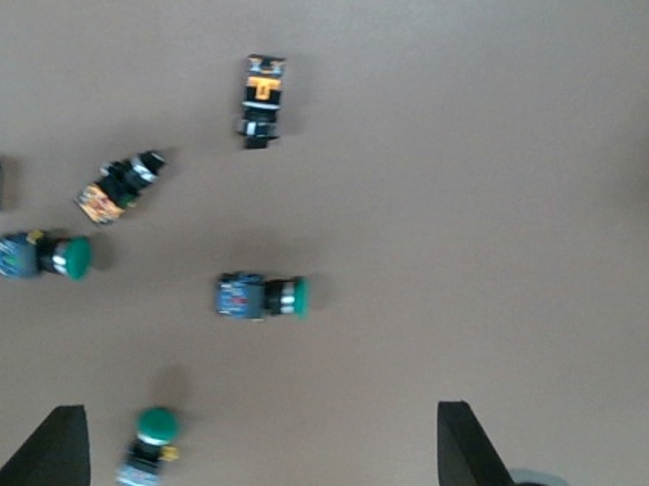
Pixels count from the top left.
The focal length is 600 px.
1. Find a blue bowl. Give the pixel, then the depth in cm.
Not visible
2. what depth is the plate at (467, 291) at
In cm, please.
Not in view
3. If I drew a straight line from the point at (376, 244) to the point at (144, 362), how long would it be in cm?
24.8 centimetres
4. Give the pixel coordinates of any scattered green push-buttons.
(263, 295)
